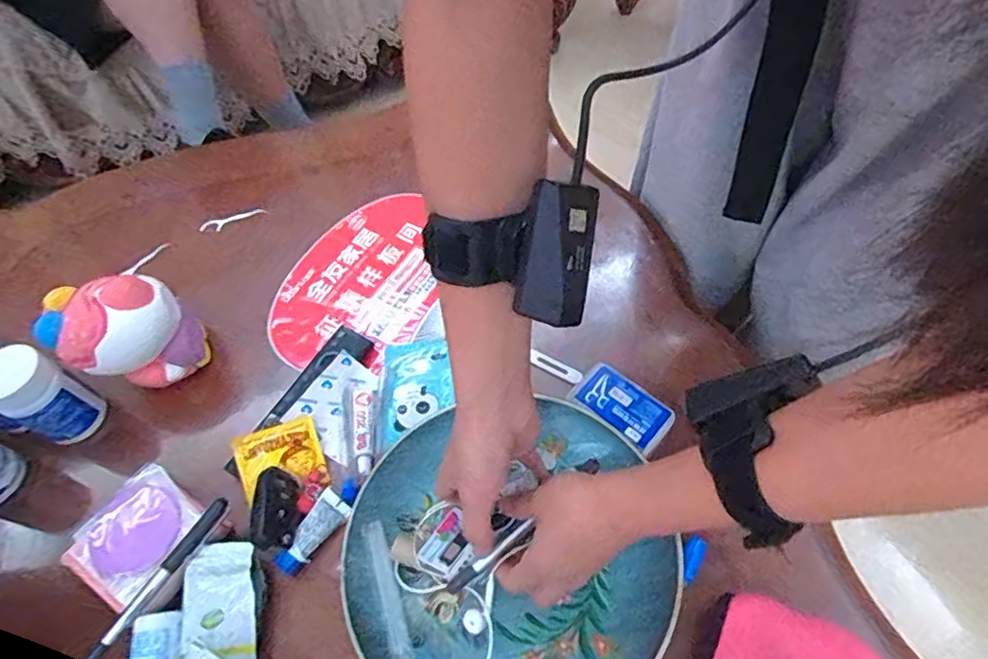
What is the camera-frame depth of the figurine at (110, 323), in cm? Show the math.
Edge pixels: (36, 317), (211, 358)
True size parallel to the image plane: about 15.9 cm
Size in the image = sqrt((211 - 36)^2 + (358 - 317)^2) = 180 px
Focal length: about 600 px
Depth = focal length * true size / size in the image = 600 * 15.9 / 180 = 53.0 cm
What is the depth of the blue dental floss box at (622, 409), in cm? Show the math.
Edge pixels: (585, 375), (664, 437)
True size parallel to the image plane: about 8.3 cm
Size in the image = sqrt((664 - 585)^2 + (437 - 375)^2) = 100 px
Depth = focal length * true size / size in the image = 600 * 8.3 / 100 = 49.8 cm
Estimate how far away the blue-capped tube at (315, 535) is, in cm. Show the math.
Edge pixels: (341, 498), (281, 572)
True size parallel to the image plane: about 7.5 cm
Size in the image = sqrt((341 - 281)^2 + (572 - 498)^2) = 95 px
Depth = focal length * true size / size in the image = 600 * 7.5 / 95 = 47.4 cm
